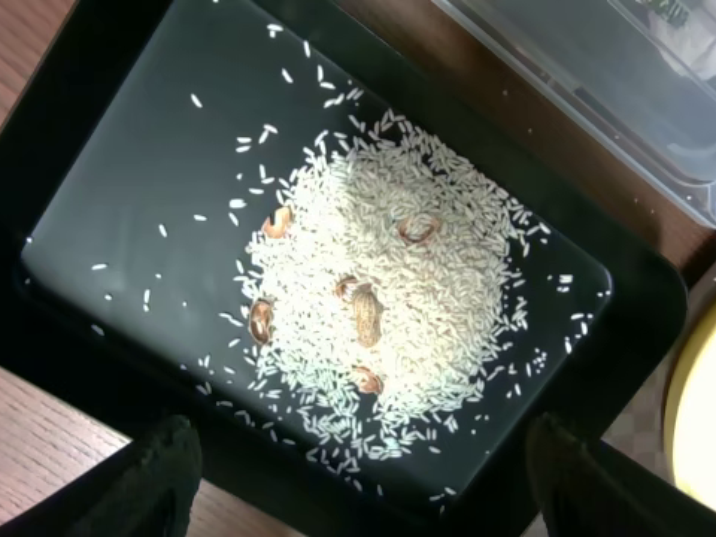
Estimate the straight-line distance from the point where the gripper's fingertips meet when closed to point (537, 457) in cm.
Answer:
3.4

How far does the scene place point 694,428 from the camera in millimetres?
258

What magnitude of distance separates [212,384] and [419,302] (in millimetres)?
108

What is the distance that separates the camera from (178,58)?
0.684 ft

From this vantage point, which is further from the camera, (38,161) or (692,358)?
(692,358)

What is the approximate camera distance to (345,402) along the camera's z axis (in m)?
0.24

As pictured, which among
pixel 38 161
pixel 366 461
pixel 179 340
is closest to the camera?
pixel 366 461

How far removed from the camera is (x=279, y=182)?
0.22m

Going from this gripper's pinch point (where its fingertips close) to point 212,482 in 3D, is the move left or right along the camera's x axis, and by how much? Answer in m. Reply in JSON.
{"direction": "left", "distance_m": 0.060}

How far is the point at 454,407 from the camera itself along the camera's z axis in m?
0.25

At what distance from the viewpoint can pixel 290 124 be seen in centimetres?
21.6

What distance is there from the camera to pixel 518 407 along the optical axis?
0.25m

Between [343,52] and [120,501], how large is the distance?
189mm

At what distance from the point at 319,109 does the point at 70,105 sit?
101mm

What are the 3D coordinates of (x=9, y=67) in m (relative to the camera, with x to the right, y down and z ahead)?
(-0.150, -0.086, 0.207)

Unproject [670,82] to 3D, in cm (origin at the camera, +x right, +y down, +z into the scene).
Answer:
(14.2, -8.5, 21.8)

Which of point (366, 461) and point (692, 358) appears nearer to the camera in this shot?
point (366, 461)

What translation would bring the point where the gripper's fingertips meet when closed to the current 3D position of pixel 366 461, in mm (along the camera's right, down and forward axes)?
(2, -5, -23)

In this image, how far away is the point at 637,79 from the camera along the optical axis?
8.62 inches

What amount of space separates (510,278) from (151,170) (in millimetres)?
175

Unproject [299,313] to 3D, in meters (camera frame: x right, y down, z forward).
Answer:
(-0.028, 0.022, 0.230)

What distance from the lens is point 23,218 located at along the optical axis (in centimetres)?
20.9

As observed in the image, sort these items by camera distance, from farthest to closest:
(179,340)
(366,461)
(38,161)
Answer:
1. (179,340)
2. (38,161)
3. (366,461)

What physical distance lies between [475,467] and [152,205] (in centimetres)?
20.7

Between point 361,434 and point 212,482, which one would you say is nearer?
point 361,434

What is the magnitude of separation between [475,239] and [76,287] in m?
0.19

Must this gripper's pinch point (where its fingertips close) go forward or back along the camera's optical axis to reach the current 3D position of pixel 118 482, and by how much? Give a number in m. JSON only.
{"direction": "back", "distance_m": 0.029}
